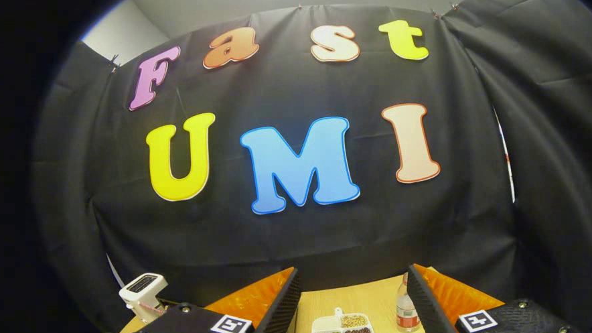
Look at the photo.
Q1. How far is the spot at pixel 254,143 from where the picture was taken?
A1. About 25.2 in.

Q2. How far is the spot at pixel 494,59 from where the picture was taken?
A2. About 15.9 in.

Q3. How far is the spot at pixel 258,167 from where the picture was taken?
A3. About 25.0 in.

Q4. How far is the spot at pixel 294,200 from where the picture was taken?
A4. About 24.5 in.

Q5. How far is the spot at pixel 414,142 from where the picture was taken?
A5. About 23.0 in.

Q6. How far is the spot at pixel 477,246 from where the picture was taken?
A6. About 20.0 in.

